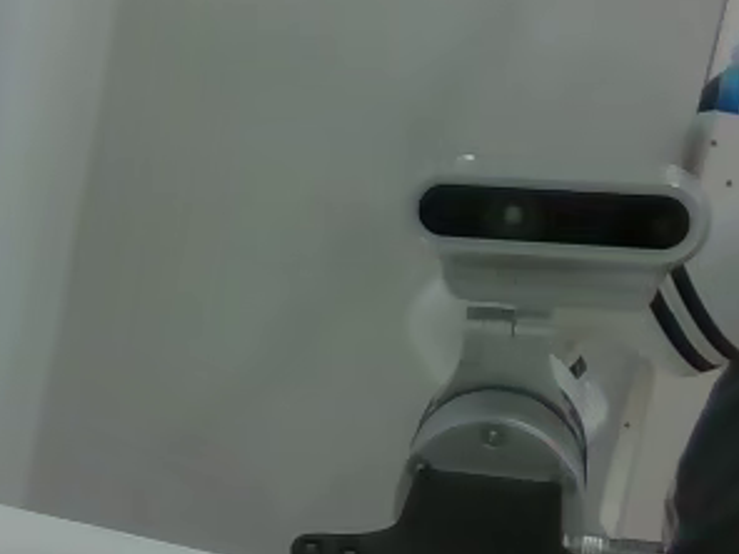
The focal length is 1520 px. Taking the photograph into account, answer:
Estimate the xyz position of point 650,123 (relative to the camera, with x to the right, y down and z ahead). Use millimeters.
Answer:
(327, -180, 1836)

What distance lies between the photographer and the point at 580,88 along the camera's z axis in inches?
71.55

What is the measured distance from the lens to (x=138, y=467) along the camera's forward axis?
1.802m

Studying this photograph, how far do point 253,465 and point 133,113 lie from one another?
0.447m

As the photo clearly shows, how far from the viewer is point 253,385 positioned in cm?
181.2

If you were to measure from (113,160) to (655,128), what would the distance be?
63.6cm

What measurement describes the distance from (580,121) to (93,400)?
661 mm

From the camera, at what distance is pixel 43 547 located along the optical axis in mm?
833

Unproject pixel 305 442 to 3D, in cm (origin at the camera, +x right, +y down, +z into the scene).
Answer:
(-7.6, 20.1, 183.3)

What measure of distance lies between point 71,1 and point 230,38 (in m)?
0.256

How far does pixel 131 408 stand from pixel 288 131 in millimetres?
378

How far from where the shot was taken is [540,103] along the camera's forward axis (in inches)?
71.37

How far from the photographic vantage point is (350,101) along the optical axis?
178.2 cm

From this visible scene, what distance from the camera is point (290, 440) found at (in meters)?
1.830

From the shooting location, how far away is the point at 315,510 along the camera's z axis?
72.96 inches

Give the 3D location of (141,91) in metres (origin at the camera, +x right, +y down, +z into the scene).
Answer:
(-0.263, -0.215, 1.742)

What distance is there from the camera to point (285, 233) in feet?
5.889

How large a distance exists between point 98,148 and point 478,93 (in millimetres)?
447
